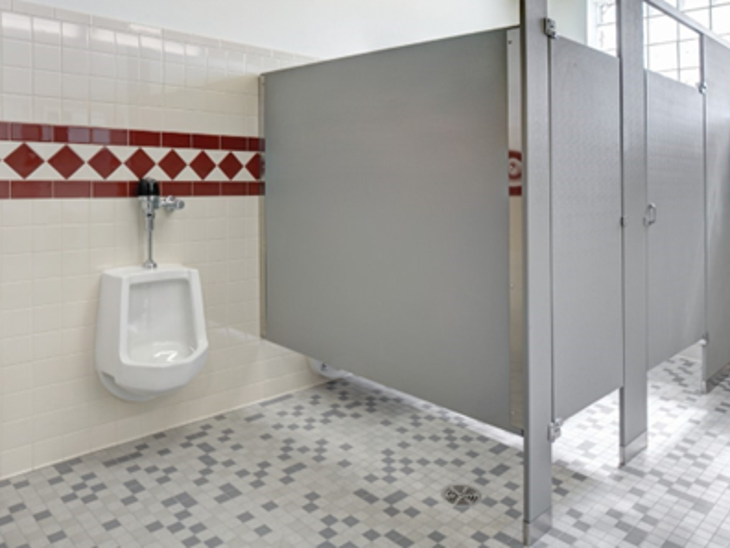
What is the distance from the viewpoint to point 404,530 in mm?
1912

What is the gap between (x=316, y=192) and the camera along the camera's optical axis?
260 centimetres

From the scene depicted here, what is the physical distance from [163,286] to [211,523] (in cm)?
101

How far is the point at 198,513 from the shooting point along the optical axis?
201 centimetres

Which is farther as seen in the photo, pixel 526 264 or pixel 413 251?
pixel 413 251

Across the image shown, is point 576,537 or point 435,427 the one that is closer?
point 576,537

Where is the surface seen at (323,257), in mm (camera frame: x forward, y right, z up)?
(2595, -173, 69)

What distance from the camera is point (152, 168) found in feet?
8.32

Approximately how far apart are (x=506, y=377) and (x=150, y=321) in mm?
1455

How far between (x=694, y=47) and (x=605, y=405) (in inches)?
94.7

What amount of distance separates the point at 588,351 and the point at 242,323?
1563 mm

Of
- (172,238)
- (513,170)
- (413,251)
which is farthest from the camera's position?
(172,238)

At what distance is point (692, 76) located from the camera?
3.87 meters

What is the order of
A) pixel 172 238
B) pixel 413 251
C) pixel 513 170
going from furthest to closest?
pixel 172 238, pixel 413 251, pixel 513 170

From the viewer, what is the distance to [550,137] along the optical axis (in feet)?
6.05

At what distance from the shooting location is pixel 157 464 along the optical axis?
2367mm

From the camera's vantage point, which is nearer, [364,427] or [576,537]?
[576,537]

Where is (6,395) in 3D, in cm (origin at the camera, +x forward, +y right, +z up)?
(226, -131, -44)

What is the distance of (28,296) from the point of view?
7.47ft

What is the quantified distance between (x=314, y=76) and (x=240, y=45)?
47 cm

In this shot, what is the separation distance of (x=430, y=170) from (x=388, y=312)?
0.55m

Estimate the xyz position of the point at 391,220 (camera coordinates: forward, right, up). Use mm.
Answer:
(2261, 96, 193)

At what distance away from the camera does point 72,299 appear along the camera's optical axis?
2393 mm
